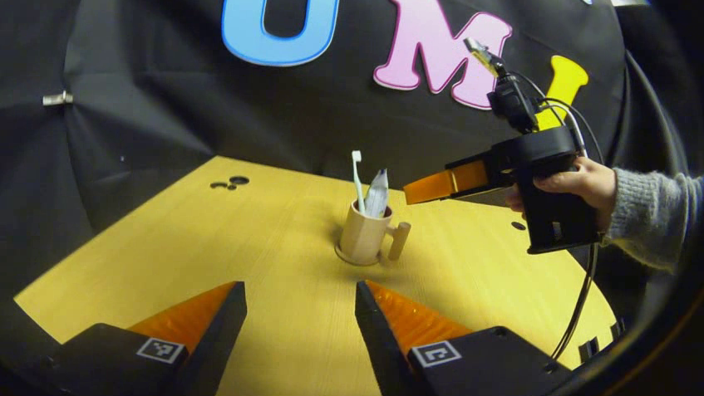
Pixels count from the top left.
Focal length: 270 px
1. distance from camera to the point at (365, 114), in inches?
25.8 in
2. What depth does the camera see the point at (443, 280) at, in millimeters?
456 mm
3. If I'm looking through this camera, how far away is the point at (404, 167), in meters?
0.755 m
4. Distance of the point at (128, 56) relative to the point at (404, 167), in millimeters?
875 mm
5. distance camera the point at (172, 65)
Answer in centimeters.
49.1 cm
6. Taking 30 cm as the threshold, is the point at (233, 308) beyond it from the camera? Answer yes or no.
no
